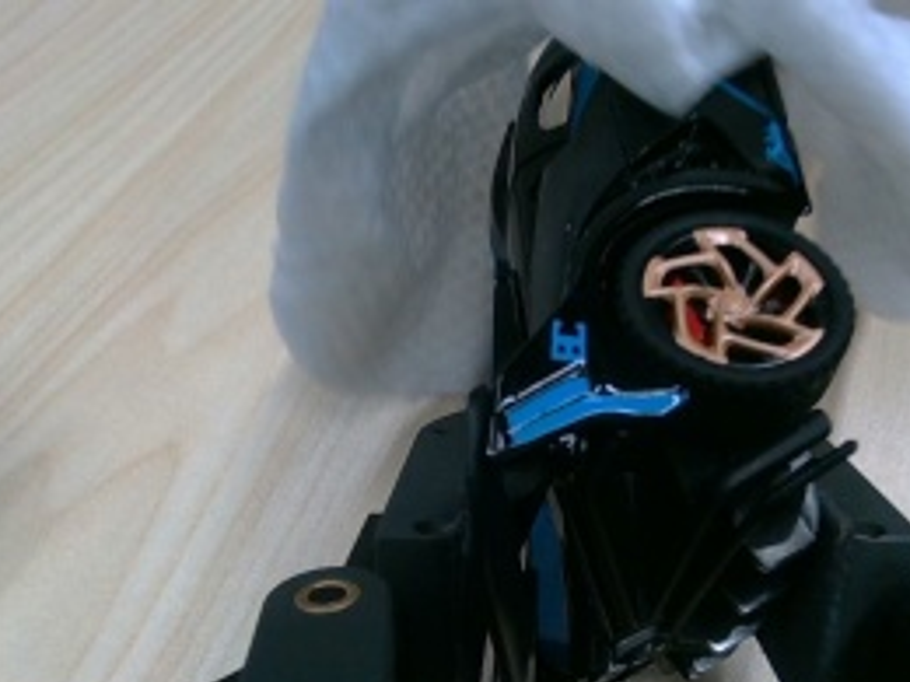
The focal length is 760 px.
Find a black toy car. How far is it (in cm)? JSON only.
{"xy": [677, 309], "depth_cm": 6.2}
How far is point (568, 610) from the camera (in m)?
0.081
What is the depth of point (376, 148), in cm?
9.3
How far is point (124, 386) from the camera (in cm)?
14.5
